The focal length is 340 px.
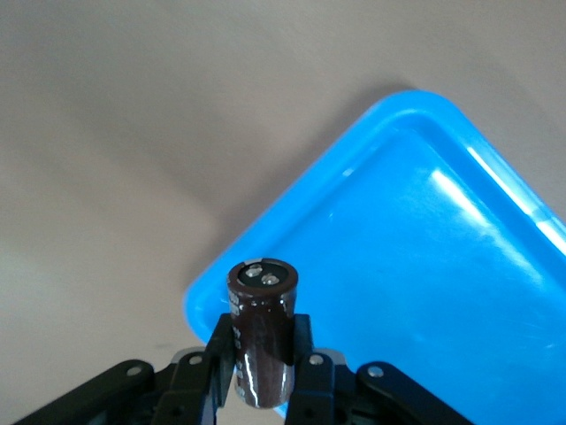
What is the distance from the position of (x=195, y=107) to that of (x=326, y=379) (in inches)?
8.91

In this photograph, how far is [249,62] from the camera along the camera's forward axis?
250mm

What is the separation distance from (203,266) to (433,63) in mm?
240

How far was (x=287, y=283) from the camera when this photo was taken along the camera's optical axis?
0.458ft

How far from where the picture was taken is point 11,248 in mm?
342

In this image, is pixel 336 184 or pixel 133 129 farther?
pixel 133 129

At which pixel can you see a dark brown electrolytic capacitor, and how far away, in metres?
[262,328], 0.137 metres

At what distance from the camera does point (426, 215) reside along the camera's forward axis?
0.255m

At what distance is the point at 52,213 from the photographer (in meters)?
0.321

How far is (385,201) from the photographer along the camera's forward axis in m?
0.257

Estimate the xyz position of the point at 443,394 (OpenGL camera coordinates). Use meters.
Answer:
(0.137, -0.155, -0.296)

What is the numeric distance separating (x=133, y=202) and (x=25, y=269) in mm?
154

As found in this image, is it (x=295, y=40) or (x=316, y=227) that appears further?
(x=316, y=227)

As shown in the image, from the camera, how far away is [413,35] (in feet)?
0.743

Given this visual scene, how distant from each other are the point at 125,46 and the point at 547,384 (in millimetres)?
431

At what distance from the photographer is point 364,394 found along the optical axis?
0.105 meters

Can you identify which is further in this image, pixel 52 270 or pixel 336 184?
pixel 52 270

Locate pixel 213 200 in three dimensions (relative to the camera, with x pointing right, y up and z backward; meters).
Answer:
(-0.060, 0.013, -0.287)
